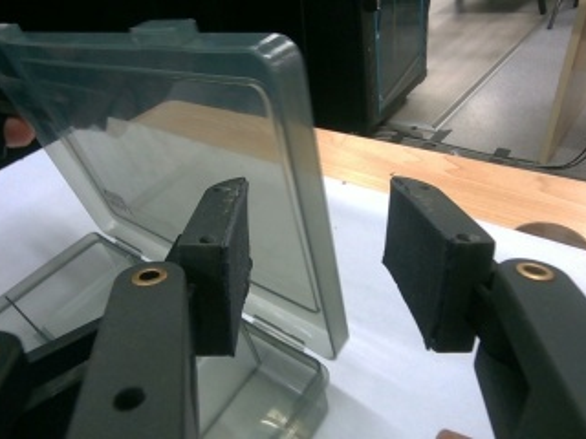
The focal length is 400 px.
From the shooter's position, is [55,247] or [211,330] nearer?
[211,330]

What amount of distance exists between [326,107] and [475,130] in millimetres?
665

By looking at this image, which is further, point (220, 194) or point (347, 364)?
point (347, 364)

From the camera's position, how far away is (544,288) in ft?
0.21

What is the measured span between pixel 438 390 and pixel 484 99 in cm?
195.4

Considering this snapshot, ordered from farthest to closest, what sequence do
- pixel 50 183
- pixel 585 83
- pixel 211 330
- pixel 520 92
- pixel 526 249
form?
pixel 520 92 → pixel 585 83 → pixel 50 183 → pixel 526 249 → pixel 211 330

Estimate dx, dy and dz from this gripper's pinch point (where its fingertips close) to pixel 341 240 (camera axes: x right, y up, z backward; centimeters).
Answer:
(2.6, -0.9, -17.2)

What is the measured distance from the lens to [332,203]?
0.32 metres

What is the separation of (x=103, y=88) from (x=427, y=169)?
28.3 cm

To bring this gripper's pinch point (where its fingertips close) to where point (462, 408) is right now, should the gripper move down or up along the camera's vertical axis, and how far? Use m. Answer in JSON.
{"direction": "down", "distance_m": 0.082}

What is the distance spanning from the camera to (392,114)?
189.6cm

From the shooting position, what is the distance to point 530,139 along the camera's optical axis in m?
1.54

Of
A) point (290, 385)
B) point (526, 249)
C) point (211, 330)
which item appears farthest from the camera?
point (526, 249)

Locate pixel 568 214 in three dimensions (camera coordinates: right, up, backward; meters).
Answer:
(0.203, 0.003, -0.293)

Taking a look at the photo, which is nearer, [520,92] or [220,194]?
[220,194]

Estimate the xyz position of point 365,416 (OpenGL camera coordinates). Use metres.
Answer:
(0.034, -0.094, -0.190)

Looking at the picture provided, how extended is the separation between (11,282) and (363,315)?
277 millimetres

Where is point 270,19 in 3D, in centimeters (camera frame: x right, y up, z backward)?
(-6.9, 60.3, -119.3)

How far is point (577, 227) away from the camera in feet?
0.92

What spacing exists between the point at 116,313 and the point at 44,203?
1.321ft

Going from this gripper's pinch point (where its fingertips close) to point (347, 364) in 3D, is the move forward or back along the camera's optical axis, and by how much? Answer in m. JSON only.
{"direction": "forward", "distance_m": 0.100}

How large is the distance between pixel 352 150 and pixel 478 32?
2651 mm

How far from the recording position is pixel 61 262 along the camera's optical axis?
260 mm

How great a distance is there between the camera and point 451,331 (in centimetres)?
8.1

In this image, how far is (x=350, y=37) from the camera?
130.0 centimetres

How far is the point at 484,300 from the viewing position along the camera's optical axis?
7.2 centimetres

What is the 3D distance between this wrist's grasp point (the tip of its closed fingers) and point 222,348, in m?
0.04
